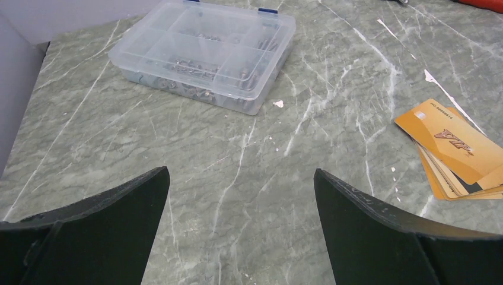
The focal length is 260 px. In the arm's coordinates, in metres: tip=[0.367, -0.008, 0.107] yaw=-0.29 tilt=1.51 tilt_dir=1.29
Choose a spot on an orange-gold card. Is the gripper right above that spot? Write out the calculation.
Orange-gold card: pixel (463, 148)
Going straight down, the gripper lands at: (257, 225)
Error right in the image ≈ 0.195 m
Error up in the image ≈ 0.063 m
Image right, in the arm's axes = (cos(yaw), sin(yaw)) = (cos(-0.29), sin(-0.29)) = (0.958, -0.286)
Image up, in the arm's axes = (-sin(yaw), cos(yaw)) = (0.286, 0.958)
Move = error right × image right + error up × image up = 0.195 × (0.958, -0.286) + 0.063 × (0.286, 0.958) = (0.205, 0.005) m
Goal = tip + move = (0.367, -0.008) + (0.205, 0.005) = (0.572, -0.003) m
Distance to move = √(0.205² + 0.005²) = 0.205 m
Lined up (within 0.02 m)? 0.205 ≥ 0.02, so no
